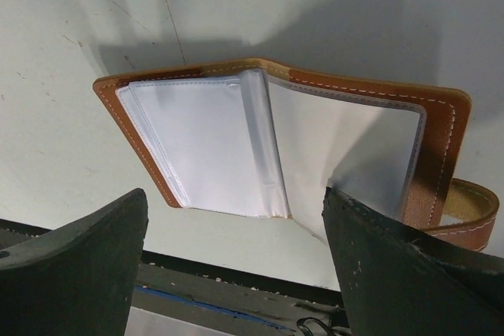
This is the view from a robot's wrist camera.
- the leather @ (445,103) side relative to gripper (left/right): right
